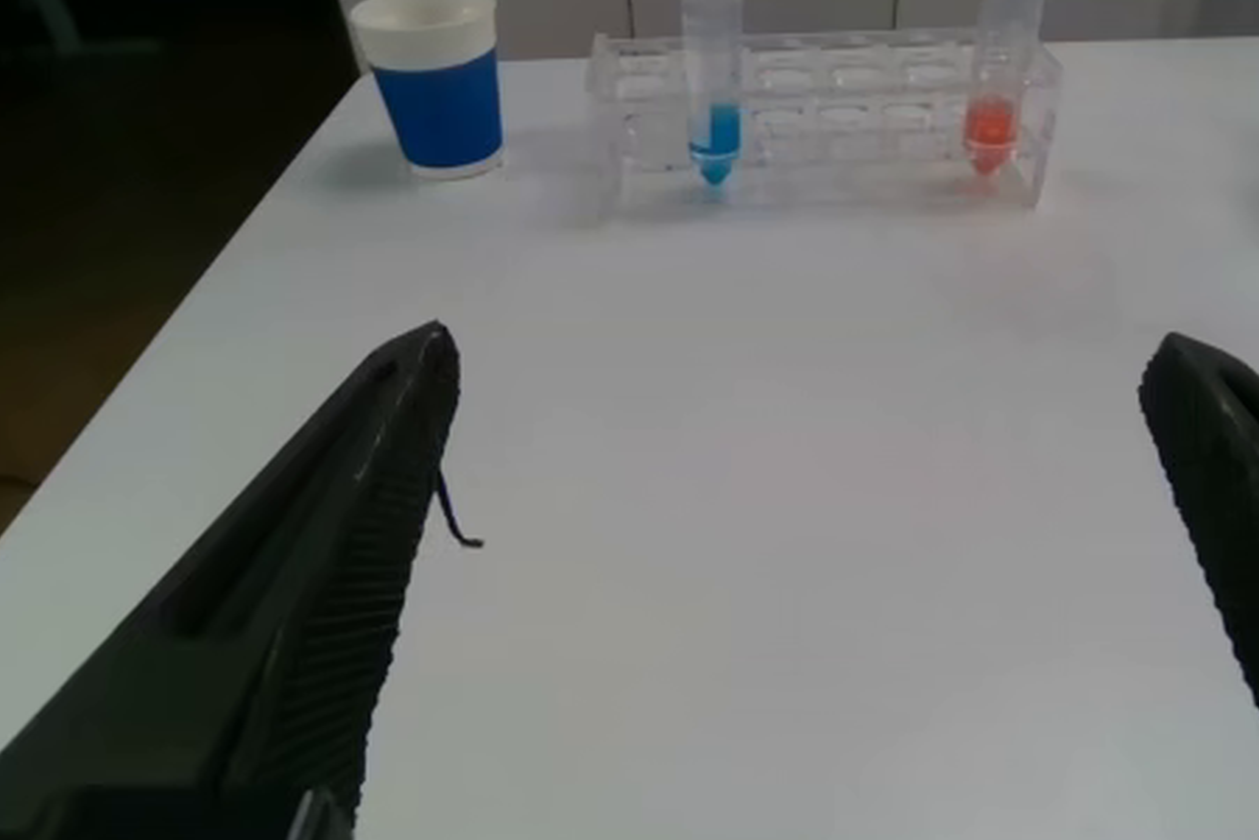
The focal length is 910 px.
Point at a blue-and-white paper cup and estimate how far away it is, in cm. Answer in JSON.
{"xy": [431, 101], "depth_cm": 49.2}
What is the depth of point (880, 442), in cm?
35.1
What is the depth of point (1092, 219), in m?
0.472
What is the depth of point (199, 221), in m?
2.020
